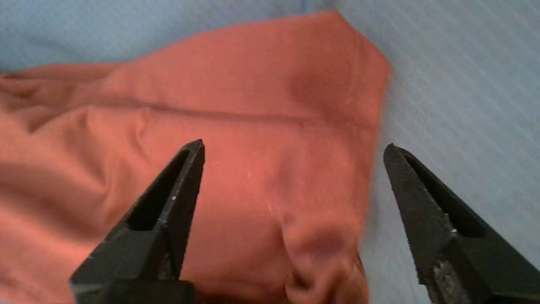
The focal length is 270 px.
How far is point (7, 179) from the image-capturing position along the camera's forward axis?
212 mm

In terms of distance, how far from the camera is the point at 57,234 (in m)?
0.207

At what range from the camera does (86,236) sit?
0.683 ft

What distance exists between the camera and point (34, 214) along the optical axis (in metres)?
0.208

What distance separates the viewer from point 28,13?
0.225 m

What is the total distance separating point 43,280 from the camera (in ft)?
0.706

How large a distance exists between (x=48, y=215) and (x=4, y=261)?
2.14 inches

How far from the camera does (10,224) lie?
208 mm

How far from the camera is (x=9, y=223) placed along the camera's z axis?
207 mm

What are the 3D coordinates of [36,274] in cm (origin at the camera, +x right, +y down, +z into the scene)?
(-18.9, 9.8, 21.5)

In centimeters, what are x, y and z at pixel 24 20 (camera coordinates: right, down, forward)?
(-20.8, -11.1, 22.6)

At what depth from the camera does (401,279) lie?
16.8 cm

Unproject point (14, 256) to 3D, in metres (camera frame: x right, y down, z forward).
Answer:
(-0.204, 0.083, 0.213)
